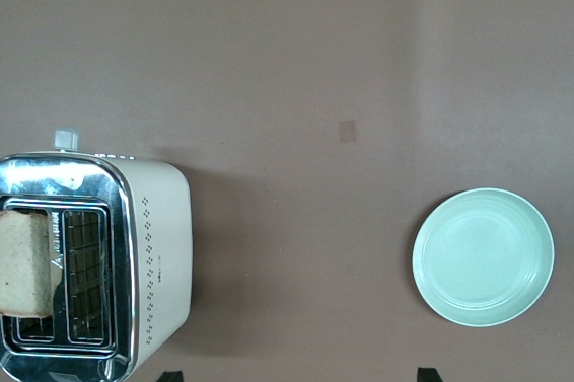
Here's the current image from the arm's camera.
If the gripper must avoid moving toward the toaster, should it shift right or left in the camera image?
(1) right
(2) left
1
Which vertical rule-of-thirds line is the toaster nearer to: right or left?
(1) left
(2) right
1
